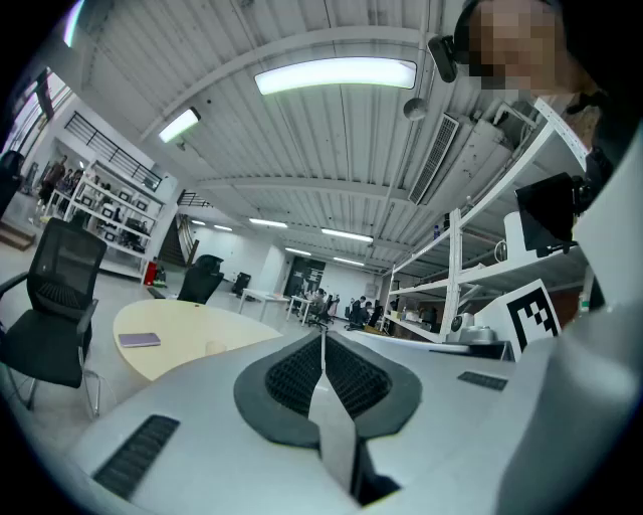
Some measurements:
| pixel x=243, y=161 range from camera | 2.4 m |
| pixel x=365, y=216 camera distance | 3.3 m |
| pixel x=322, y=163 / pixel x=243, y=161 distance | 1.6 m |
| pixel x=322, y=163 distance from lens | 2.1 m |
